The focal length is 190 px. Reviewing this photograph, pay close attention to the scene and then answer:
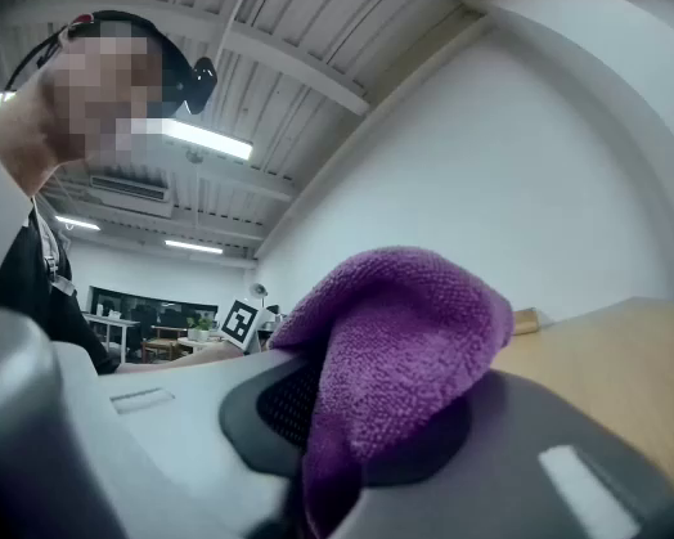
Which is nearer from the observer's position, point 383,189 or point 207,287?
point 383,189

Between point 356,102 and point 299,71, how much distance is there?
561 millimetres

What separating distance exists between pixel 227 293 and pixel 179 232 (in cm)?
181.1

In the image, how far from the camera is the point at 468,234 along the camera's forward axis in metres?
0.860

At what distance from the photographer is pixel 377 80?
1285 millimetres

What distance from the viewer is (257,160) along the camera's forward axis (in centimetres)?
228.9

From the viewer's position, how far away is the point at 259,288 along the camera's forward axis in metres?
1.623

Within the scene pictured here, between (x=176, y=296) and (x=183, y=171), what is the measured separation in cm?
306.2

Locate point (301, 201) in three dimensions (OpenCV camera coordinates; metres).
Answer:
(-0.513, -0.955, 2.638)

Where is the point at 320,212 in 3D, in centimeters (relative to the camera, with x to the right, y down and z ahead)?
(-19.5, -65.9, 221.7)

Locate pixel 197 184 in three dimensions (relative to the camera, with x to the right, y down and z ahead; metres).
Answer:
(-2.020, -1.141, 2.323)

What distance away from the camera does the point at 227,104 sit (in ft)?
4.777

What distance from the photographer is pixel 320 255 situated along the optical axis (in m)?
2.156

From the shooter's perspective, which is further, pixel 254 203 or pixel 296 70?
pixel 254 203

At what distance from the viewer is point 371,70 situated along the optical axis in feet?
3.961

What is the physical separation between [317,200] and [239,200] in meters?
1.688

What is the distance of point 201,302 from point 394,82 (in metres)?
5.343

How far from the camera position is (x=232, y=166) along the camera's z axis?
2.280 metres

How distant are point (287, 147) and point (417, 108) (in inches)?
64.41

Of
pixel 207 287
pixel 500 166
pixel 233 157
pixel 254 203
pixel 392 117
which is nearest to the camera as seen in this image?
pixel 500 166

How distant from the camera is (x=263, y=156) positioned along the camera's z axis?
2.231 meters

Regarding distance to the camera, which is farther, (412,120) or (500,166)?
(412,120)

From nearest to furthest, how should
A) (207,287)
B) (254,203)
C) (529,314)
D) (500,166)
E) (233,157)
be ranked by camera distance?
(529,314)
(500,166)
(233,157)
(254,203)
(207,287)
